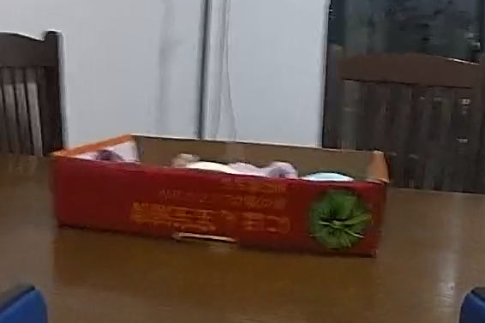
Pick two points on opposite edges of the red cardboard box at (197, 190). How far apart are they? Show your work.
Actual size ≈ 32.5 cm
Endpoints: (52, 180), (384, 205)
Apparent size = √((384 - 52)² + (205 - 180)²) = 333 px
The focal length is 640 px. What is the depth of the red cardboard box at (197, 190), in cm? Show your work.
Depth = focal length · actual size / apparent size = 640 · 32.5 / 333 = 62.5 cm
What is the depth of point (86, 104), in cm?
177.1
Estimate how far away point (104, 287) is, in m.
0.46
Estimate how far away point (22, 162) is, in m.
0.97
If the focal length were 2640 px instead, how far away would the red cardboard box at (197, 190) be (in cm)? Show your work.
Depth = focal length · actual size / apparent size = 2640 · 32.5 / 333 = 257.7 cm
